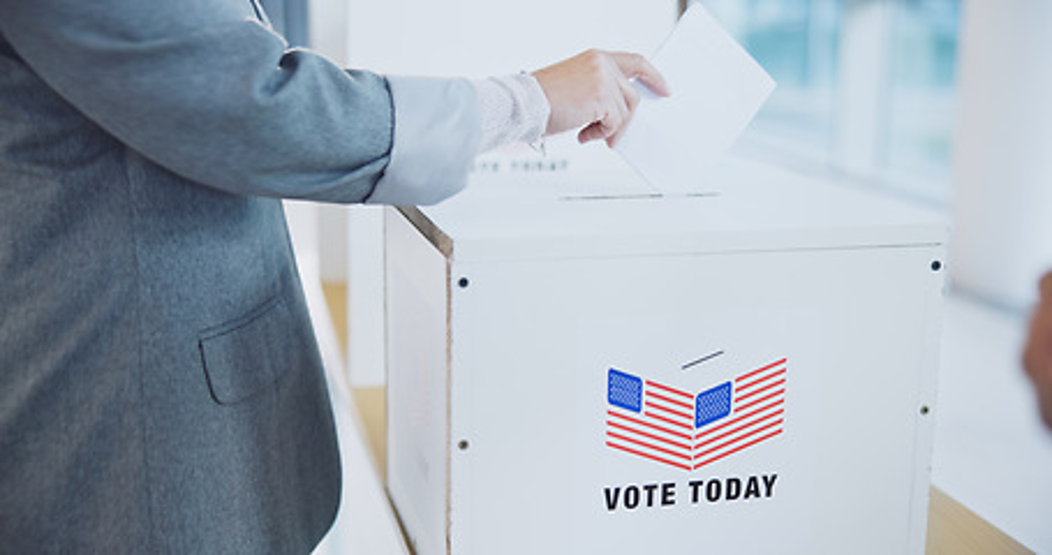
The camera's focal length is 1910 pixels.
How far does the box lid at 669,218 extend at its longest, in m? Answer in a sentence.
The length of the box lid at 669,218 is about 0.47 m.
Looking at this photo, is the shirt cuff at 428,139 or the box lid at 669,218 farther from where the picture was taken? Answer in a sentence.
Between the shirt cuff at 428,139 and the box lid at 669,218, the one lying at greater depth is the box lid.
